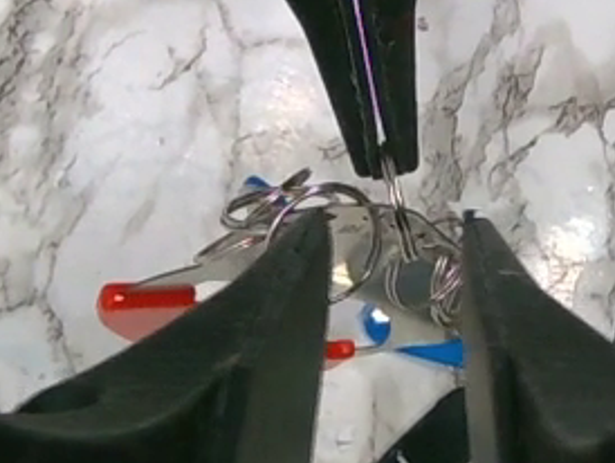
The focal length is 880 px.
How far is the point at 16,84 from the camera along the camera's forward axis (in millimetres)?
352

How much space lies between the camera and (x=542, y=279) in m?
0.33

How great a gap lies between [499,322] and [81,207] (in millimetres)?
260

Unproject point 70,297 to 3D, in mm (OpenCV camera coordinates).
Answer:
(-81, 22, 326)

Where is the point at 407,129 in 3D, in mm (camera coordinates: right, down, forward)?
(19, -19, 162)

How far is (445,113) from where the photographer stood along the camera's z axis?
1.156ft

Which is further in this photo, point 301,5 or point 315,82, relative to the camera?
point 315,82

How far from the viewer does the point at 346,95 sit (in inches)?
6.03

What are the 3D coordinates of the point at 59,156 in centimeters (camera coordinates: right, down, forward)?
(-9.1, -2.9, 34.3)

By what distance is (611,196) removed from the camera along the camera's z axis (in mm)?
342

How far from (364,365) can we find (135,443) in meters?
0.27

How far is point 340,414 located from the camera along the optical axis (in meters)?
0.32

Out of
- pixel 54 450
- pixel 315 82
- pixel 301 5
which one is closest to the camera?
pixel 54 450

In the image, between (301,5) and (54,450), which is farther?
(301,5)

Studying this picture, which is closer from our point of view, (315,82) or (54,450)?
(54,450)

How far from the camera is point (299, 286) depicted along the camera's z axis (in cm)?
11.7

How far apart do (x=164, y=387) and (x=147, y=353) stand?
0.01 metres

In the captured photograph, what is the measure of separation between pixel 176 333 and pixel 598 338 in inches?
1.79

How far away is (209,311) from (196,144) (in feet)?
0.80

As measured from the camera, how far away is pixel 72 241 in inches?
13.09

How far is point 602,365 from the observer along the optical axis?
85 mm

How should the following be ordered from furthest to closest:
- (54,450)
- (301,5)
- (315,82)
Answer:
(315,82)
(301,5)
(54,450)
